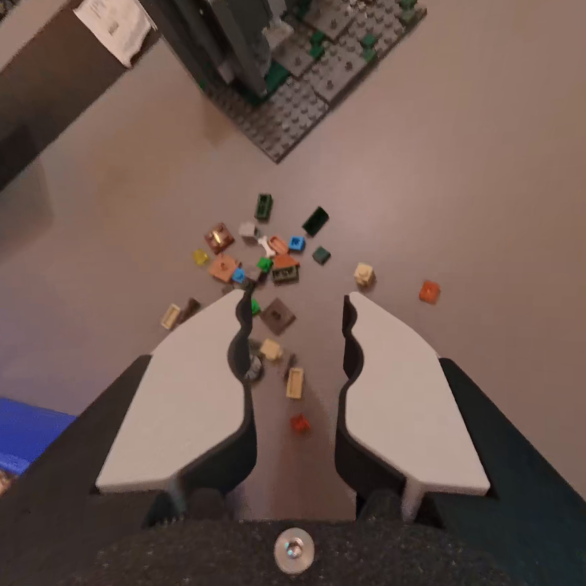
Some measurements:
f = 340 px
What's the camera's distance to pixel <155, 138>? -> About 27.0 cm from the camera.
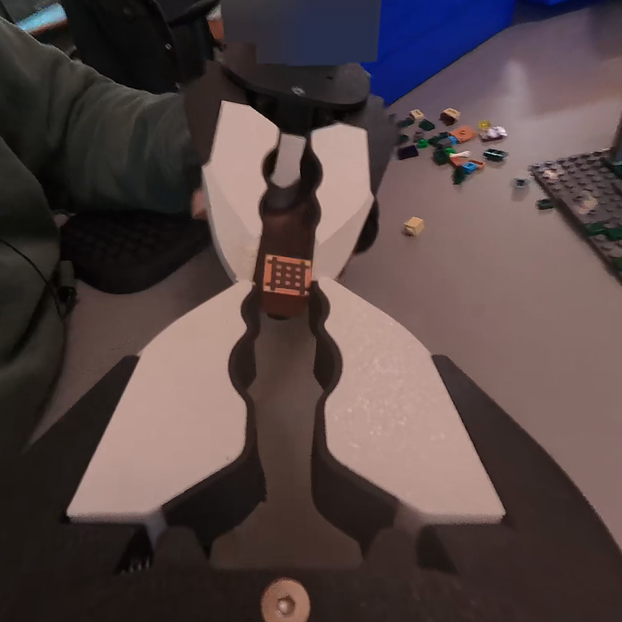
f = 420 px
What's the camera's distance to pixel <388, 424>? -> About 7.9 cm from the camera.
